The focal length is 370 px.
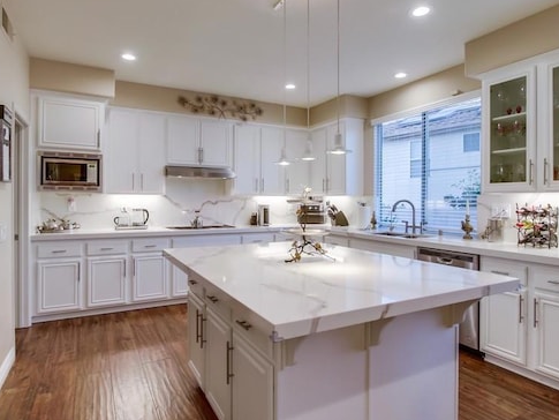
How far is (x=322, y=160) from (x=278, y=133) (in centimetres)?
77

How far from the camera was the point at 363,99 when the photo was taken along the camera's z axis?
508cm

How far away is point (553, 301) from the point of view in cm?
253

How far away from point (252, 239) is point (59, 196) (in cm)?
236

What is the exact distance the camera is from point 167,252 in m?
2.48

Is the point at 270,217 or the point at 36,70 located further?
the point at 270,217

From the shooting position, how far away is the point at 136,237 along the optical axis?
4.22m

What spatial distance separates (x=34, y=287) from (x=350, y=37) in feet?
12.9

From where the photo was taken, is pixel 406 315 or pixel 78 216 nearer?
pixel 406 315

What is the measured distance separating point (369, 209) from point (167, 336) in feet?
9.78

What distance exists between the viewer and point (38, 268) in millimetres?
3744

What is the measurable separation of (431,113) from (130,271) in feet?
12.8

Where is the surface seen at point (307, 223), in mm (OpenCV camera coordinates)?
(167, 81, 2238)

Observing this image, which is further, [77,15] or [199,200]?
[199,200]

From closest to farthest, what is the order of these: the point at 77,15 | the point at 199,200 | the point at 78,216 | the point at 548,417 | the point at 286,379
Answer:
the point at 286,379 → the point at 548,417 → the point at 77,15 → the point at 78,216 → the point at 199,200

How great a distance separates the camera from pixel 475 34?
3154 mm

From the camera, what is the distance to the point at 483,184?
130 inches

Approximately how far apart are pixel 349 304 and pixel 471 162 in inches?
124

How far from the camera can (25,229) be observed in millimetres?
3648

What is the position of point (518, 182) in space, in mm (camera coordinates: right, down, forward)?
(1947, -220, 3029)

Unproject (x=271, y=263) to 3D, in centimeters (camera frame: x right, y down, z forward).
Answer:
(-5, 31, 215)

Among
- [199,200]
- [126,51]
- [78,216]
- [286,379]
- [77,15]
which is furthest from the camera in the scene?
[199,200]

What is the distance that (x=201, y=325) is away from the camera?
2328 mm
